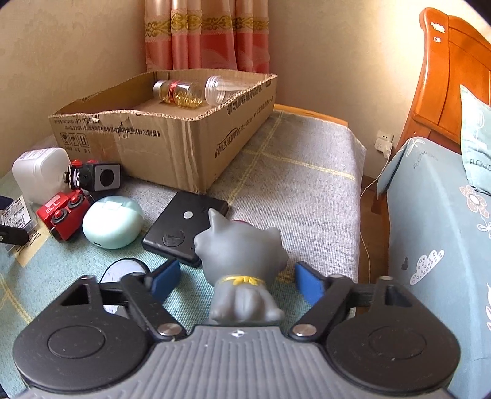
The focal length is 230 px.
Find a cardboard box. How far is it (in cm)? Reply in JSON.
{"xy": [166, 144], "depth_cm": 17.5}
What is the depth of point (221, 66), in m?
0.64
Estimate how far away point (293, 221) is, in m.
0.19
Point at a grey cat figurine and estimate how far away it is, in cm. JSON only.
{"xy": [242, 258], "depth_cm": 10.9}
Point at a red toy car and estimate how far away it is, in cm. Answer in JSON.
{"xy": [63, 212], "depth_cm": 15.5}
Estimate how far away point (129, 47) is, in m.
0.46
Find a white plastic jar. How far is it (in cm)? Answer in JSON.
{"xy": [48, 168], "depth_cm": 16.3}
